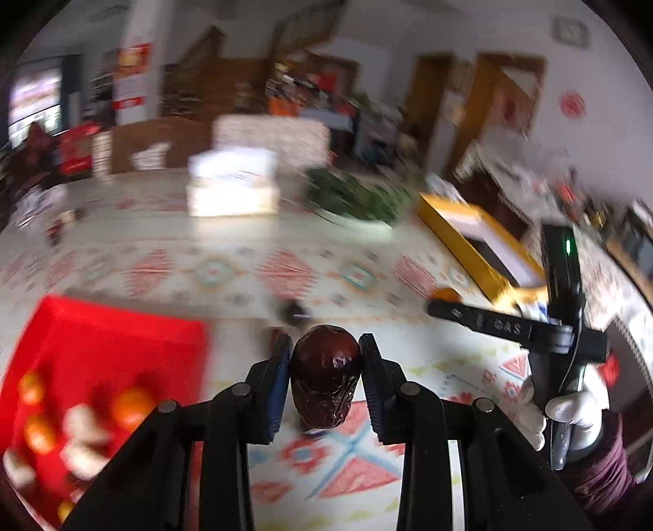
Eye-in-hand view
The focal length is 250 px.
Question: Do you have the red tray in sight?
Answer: yes

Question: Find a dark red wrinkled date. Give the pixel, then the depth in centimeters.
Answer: column 325, row 377, 9.7 cm

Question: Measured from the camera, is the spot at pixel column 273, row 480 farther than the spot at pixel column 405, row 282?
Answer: no

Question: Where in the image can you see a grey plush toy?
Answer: not visible

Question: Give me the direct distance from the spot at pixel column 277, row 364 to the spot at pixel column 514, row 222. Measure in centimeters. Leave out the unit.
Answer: 165.1

